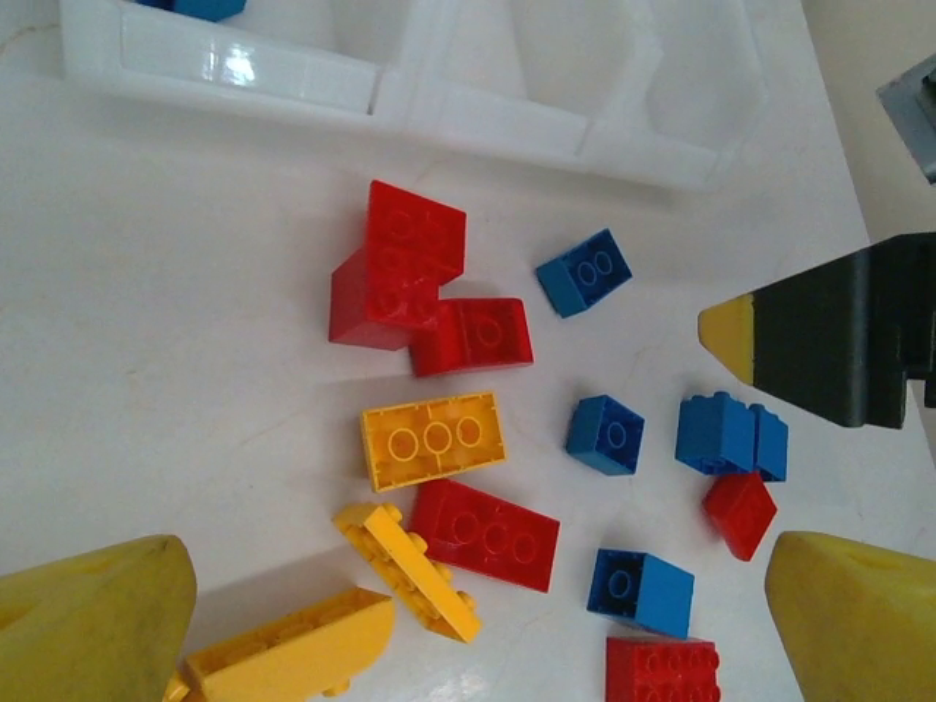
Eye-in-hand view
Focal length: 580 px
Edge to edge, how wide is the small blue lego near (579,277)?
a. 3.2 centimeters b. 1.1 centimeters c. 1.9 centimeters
a. 3.2 centimeters
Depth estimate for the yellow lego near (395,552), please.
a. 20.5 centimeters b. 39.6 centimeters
a. 20.5 centimeters
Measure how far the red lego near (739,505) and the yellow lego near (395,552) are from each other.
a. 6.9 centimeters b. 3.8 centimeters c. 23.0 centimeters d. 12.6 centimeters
c. 23.0 centimeters
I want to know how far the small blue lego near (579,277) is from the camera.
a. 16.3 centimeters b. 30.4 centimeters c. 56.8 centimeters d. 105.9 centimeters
b. 30.4 centimeters
